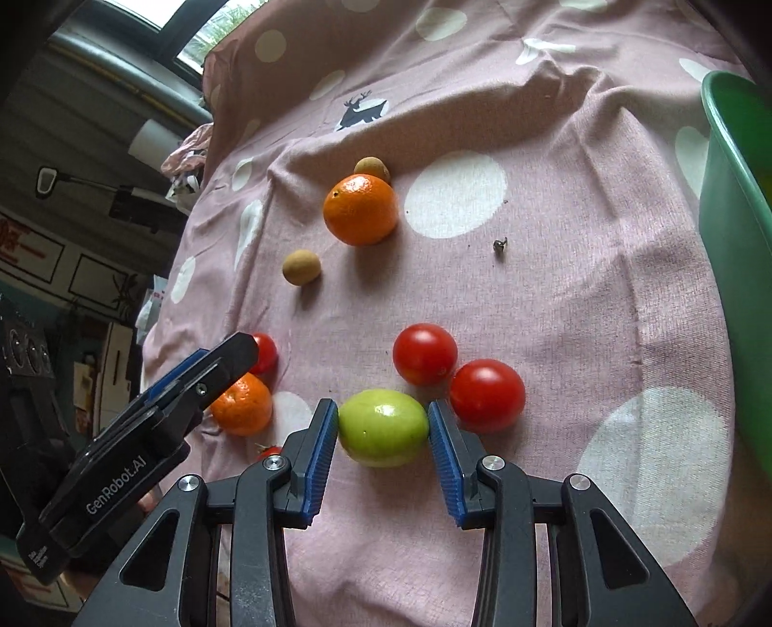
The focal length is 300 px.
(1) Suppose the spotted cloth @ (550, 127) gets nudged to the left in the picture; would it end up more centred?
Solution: yes
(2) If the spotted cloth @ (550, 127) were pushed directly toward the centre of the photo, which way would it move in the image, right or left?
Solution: left
